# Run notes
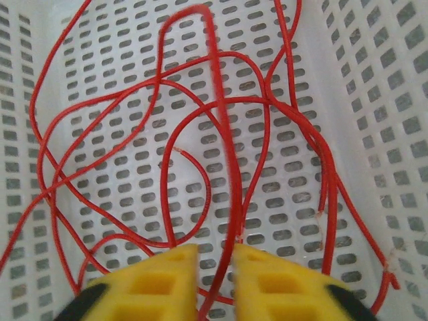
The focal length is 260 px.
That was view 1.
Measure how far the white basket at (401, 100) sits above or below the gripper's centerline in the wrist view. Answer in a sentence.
To bring the jaws onto the white basket at (401, 100) vertically in the wrist view, the gripper should travel 4.7 centimetres up.
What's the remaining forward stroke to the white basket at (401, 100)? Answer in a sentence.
Projected onto the approach axis, the distance from the fingertips to the white basket at (401, 100) comes to 4.0 centimetres.
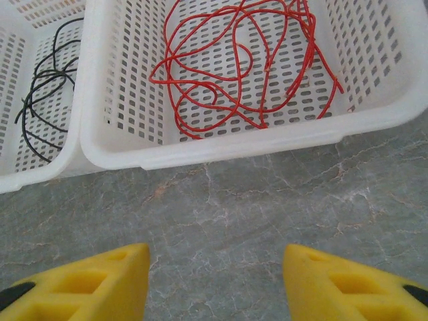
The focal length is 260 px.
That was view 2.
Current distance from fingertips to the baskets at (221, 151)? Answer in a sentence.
The distance separating the baskets at (221, 151) from the fingertips is 9.6 centimetres.
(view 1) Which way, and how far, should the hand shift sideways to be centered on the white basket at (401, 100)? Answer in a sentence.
The TCP must translate sideways to align with the white basket at (401, 100), by 7.7 centimetres right.
